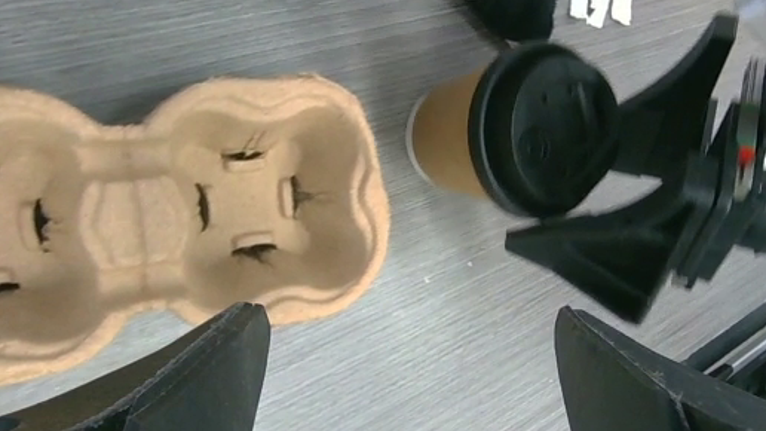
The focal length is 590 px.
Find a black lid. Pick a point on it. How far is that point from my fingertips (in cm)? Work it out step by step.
Where the fingertips would meet: at (409, 315), depth ≈ 14.9 cm
Black lid: at (545, 110), depth ≈ 27.3 cm
Forward = object depth - fingertip depth = 27.3 - 14.9 = 12.4 cm
Right of the fingertips ≈ 6.1 cm
Down from the fingertips ≈ -8.1 cm
Total distance = √(forward² + right² + down²) = √(12.4² + 6.1² + (-8.1)²) = 16.0 cm
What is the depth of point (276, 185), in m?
0.287
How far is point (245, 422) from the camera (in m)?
0.130
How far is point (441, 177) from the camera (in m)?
0.329
